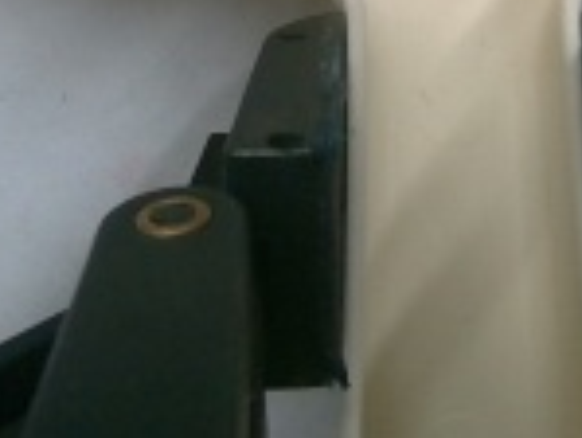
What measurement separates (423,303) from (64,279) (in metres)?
0.049

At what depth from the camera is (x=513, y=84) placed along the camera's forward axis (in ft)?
0.314

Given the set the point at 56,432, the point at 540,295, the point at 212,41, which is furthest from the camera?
the point at 212,41

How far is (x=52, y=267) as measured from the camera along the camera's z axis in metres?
0.116

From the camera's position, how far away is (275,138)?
7.5 centimetres

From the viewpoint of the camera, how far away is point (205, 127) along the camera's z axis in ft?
0.377

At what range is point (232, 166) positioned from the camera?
0.074 m

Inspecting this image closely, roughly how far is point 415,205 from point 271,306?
2.5cm

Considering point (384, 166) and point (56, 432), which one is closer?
point (56, 432)

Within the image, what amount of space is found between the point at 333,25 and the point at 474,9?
1.8cm

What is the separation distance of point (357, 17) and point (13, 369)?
4.6 centimetres

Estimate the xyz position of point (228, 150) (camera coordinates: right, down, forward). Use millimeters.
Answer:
(-5, -6, 74)

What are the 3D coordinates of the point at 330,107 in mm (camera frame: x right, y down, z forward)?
(4, -10, 79)

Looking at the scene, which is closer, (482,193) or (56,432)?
(56,432)

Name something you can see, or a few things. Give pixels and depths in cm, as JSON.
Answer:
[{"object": "cream plastic dustpan", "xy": [470, 318], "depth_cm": 9.3}]

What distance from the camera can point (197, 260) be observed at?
69 mm

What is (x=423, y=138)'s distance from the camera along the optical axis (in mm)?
96

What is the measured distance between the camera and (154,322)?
0.063 metres
